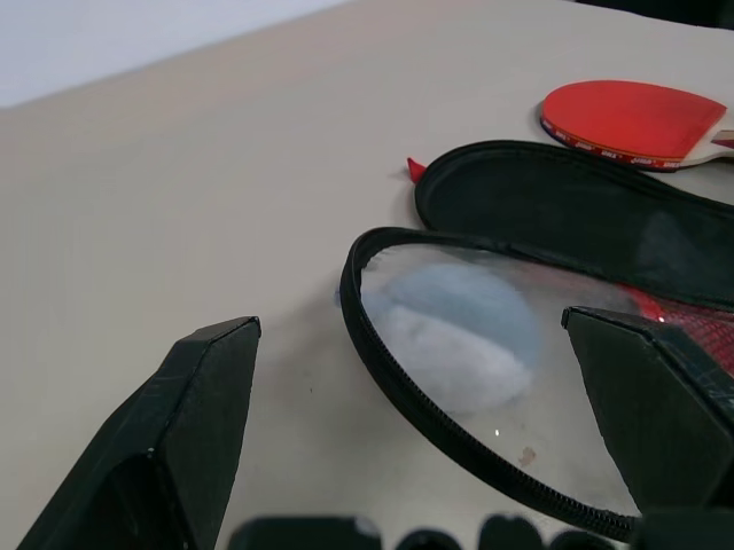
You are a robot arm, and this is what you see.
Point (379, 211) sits 300 mm from the camera.
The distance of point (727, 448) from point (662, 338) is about 20 mm.
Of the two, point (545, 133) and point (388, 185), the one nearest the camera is point (388, 185).
